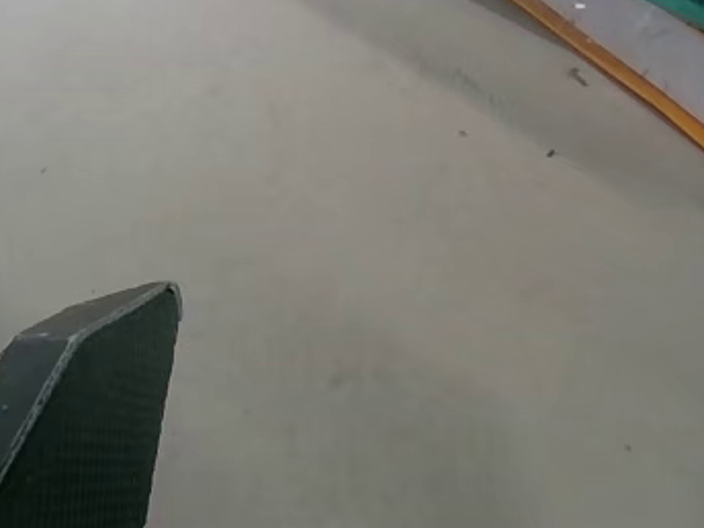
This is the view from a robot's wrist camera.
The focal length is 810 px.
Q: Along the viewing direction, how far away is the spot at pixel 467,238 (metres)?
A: 0.170 m
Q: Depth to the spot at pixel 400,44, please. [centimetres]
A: 20.9 cm
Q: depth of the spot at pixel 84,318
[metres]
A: 0.082 m
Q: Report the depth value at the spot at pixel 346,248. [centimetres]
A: 16.3 cm
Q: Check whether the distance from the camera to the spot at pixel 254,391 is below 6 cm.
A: no
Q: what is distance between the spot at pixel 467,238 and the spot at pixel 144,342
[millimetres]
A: 94 mm
